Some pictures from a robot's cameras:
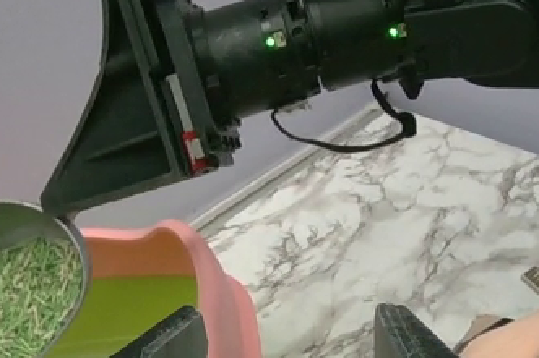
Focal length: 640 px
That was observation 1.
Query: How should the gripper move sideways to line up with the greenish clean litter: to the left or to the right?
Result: Left
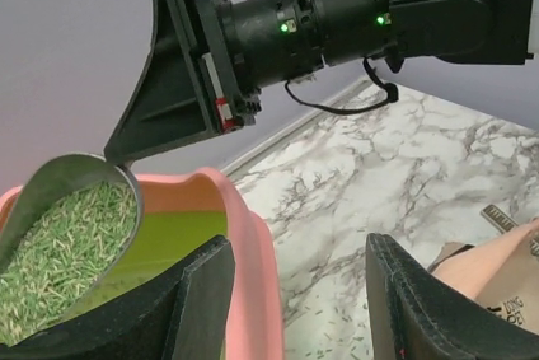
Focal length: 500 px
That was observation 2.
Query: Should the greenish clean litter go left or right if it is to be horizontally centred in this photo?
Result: Right
